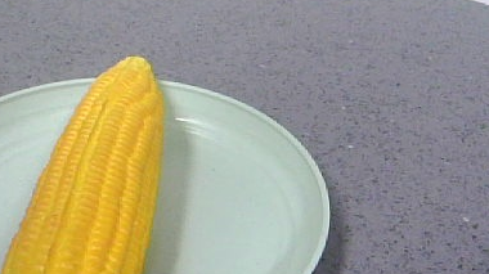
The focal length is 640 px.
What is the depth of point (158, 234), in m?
0.286
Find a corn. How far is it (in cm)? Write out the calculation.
Location: (73, 261)
Opposite edges: (34, 194), (152, 223)
Size in pixels = √((152 − 34)² + (223 − 194)²) = 122 px
True size ≈ 4.7 cm
Depth = focal length × true size / size in pixels = 640 × 4.7 / 122 = 24.7 cm
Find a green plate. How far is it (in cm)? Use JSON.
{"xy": [243, 210], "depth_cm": 30.0}
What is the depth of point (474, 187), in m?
0.337
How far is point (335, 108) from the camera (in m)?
0.381
